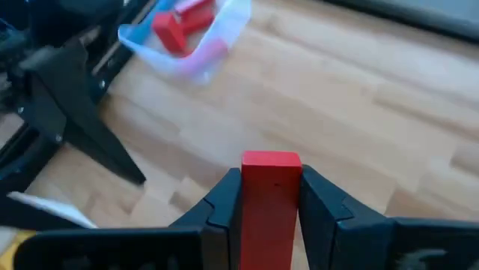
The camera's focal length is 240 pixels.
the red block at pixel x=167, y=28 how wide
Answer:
4.1 cm
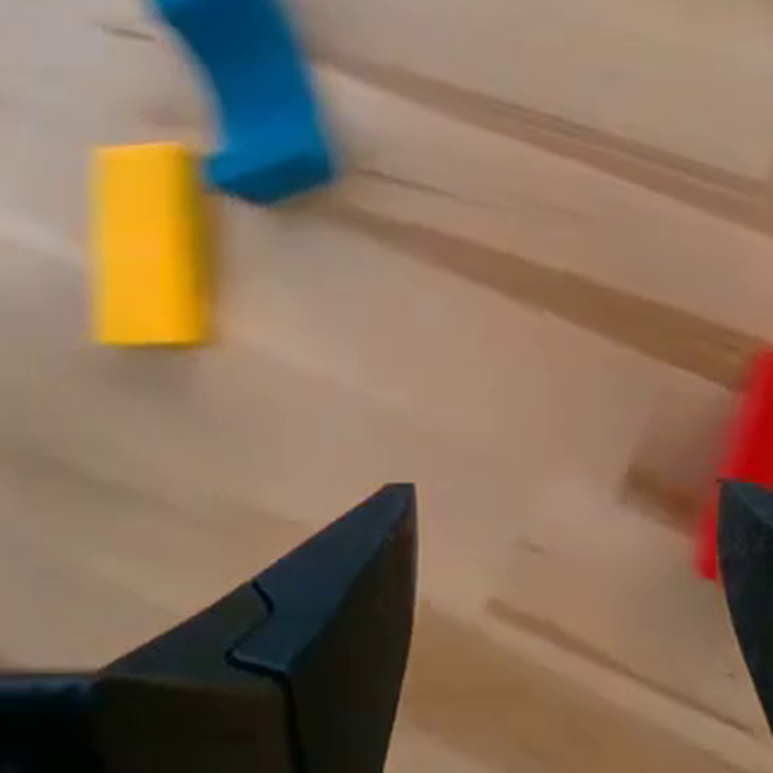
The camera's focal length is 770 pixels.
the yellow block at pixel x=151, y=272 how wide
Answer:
3.4 cm
